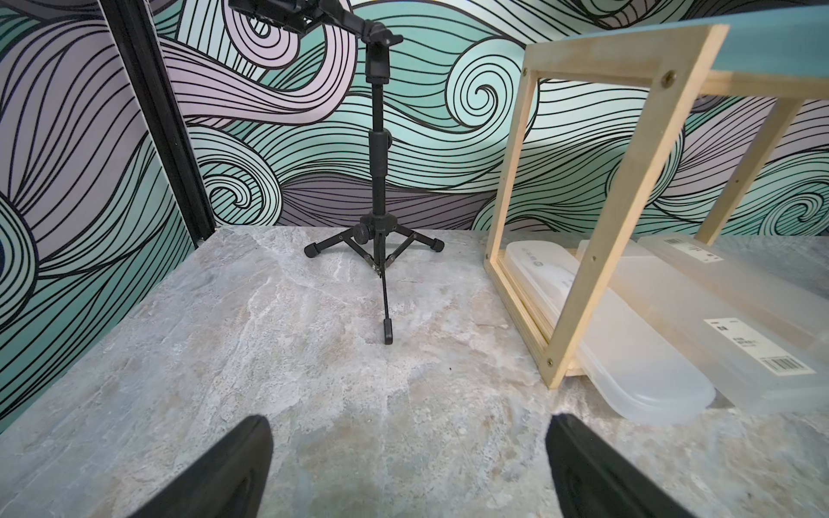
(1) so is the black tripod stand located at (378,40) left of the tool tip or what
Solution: yes
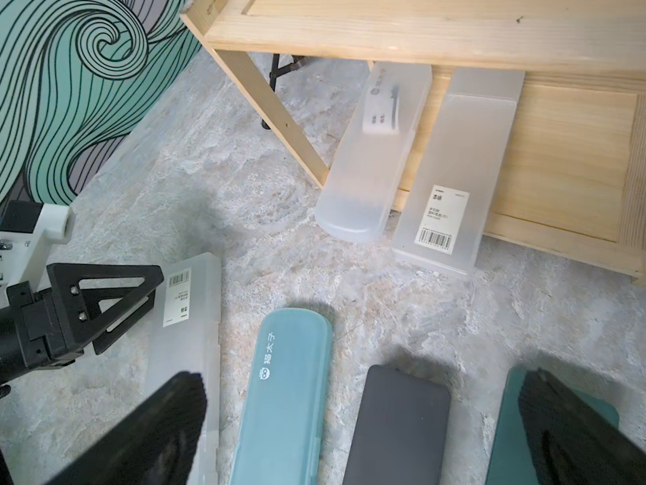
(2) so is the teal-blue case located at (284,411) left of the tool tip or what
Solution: yes
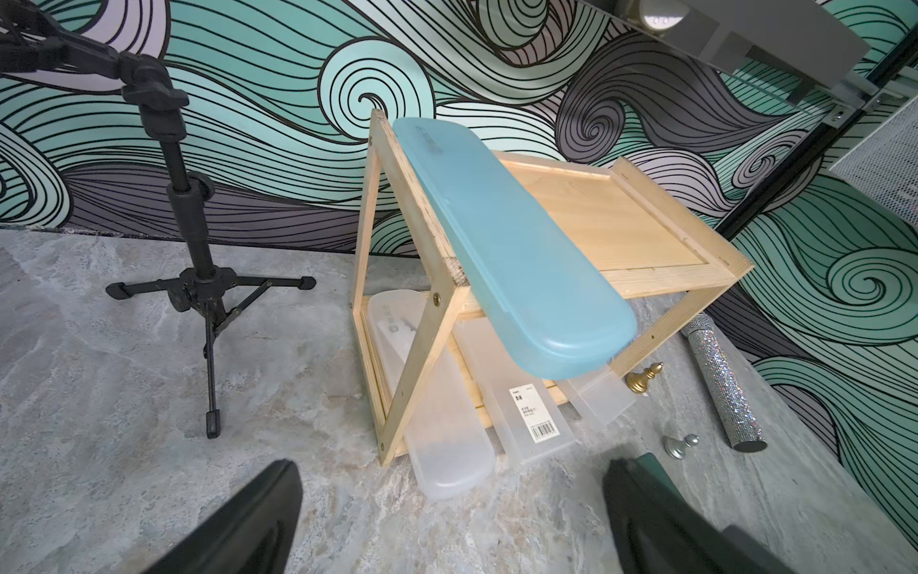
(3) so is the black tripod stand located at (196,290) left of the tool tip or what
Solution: yes
